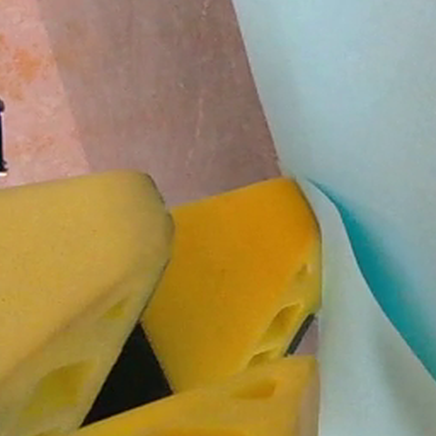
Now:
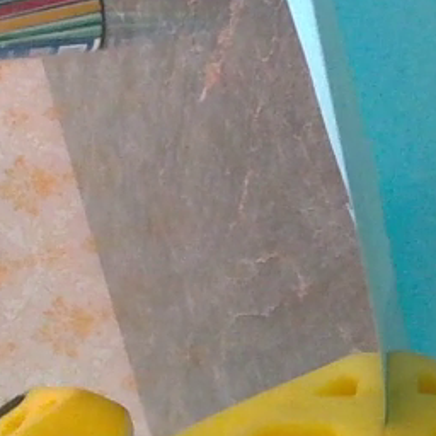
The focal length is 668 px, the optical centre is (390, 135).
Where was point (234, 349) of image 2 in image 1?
hidden
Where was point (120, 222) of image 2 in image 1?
[95, 119]
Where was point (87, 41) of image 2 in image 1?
out of view
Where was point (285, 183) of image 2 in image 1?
[242, 112]
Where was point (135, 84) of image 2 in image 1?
out of view
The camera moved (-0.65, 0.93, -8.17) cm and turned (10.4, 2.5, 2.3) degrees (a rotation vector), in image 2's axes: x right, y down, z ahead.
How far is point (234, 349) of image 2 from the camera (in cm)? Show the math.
Same point in image 1: hidden, so can't triangulate
Depth ≈ 34.6 cm
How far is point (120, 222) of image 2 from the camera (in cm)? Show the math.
Same point in image 1: (95, 119)
Lens distortion: small
Without the rotation = (95, 119) rotated by (-10.4, -2.5, -2.3) degrees = (57, 255)
Parallax in x = 57 − 120 = -63 px
Pixels from centre = 57 − 390 = -333 px
Depth = (focal length × move right − pixels from centre × move ahead) ÷ parallax = (668 × (-0.65) − (-333) × (-8.17)) ÷ (-63) = (-434.2 − 2720.61) ÷ (-63) = -3154.81 ÷ (-63) = 50.1 cm
